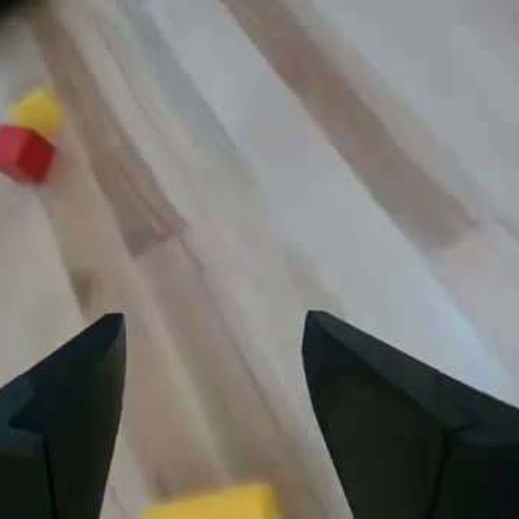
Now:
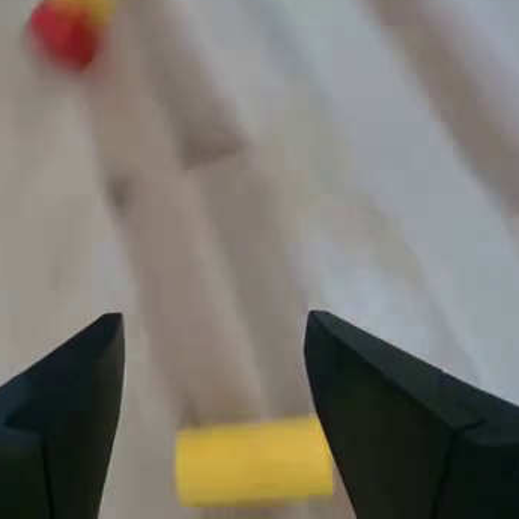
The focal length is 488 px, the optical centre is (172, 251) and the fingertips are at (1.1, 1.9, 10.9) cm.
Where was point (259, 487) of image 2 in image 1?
out of view
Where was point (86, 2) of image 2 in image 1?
[35, 116]
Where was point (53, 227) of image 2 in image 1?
[33, 325]
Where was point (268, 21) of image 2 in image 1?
[190, 102]
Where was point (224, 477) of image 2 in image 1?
out of view
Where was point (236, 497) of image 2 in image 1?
out of view
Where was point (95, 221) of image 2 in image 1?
[67, 315]
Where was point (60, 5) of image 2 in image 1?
[14, 122]
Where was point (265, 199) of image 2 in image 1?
[204, 273]
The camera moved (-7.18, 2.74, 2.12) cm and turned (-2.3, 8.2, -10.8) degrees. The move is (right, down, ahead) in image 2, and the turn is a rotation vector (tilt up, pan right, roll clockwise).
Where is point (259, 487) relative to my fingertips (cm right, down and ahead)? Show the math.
In image 1: out of view, so can't triangulate
Estimated depth ≈ 18.6 cm
Right of the camera = (x − centre x) × depth ÷ focal length = (259 − 172) × 18.6 ÷ 488 = 3.3 cm
Down from the camera = (y − centre y) × depth ÷ focal length = (487 − 251) × 18.6 ÷ 488 = 9.0 cm
Offset = (right, down, depth) − fingertips = (3.3, 9.0, 18.6) − (1.1, 1.9, 10.9) = (2.2, 7.1, 7.7) cm
Would the fingertips close on that exact spot? no
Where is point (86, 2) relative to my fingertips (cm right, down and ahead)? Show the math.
In image 1: (35, 116)
Lens distortion: small
Corrected for the turn = (35, 116) rotated by (2.3, -8.2, 10.8) degrees = (-14, 56)
Shift in x = -14 − 86 = -100 px
Pixels from centre = -14 − 172 = -186 px
Depth = (focal length × move right − pixels from centre × move ahead) ÷ shift = (488 × (-7.18) − (-186) × 2.12) ÷ (-100) = (-3503.84 − (-394.32)) ÷ (-100) = -3109.52 ÷ (-100) = 31.1 cm
Right of the camera ≈ -5.5 cm
Down from the camera ≈ -16.1 cm
Offset = (right, down, depth) − fingertips = (-5.5, -16.1, 31.1) − (1.1, 1.9, 10.9) = (-6.6, -18.0, 20.2) cm
Would the fingertips close on that exact spot? no
